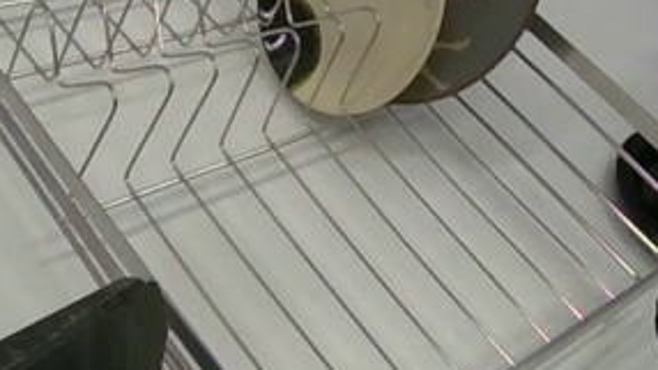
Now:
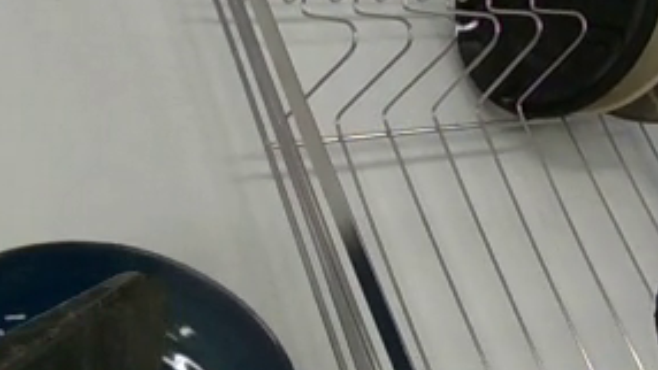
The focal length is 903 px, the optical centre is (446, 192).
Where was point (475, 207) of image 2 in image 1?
[288, 226]
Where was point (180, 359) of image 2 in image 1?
out of view
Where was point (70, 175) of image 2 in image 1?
out of view
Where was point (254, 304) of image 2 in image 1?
out of view
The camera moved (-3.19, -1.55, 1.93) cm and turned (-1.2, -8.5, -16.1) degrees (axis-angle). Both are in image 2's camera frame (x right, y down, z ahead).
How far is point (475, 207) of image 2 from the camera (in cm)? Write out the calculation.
In image 1: (288, 226)
Lens distortion: small
With the camera's turn undone = (288, 226) rotated by (1.2, 8.5, 16.1) degrees = (421, 181)
Shift in x = 421 - 475 = -54 px
Pixels from centre = 421 - 446 = -25 px
Depth = (focal length · move right - pixels from centre · move ahead) / shift = (903 · (-3.19) - (-25) · 1.93) / (-54) = (-2880.57 - (-48.25)) / (-54) = -2832.32 / (-54) = 52.5 cm
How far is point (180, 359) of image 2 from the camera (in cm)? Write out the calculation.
In image 1: out of view, so can't triangulate
Depth ≈ 37.3 cm
